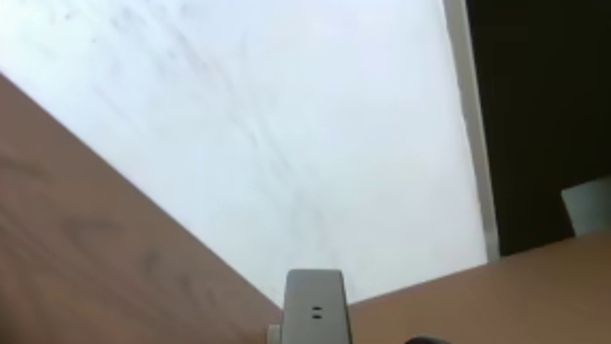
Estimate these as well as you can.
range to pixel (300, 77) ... 661 mm
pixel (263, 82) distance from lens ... 657 mm
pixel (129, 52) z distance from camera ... 593 mm
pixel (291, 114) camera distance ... 707 mm
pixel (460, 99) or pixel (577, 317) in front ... pixel (460, 99)
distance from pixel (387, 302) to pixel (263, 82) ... 630 mm
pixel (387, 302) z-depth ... 1178 mm
